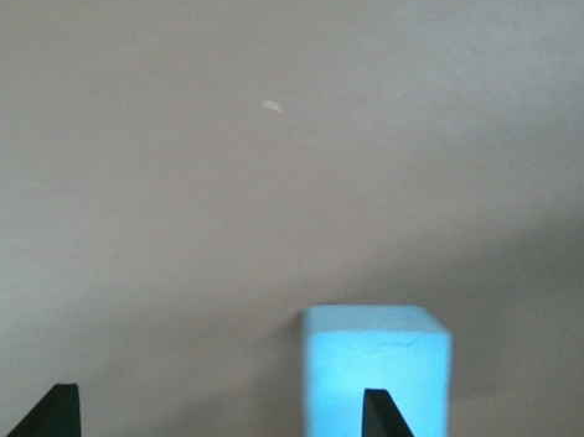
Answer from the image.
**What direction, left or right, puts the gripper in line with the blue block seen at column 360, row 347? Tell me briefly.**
Easy: right.

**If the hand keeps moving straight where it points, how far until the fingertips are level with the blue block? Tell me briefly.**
0.059m in the pointing direction.

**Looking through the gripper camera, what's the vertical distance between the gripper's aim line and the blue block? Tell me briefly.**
0.005m up relative to the gripper axis.

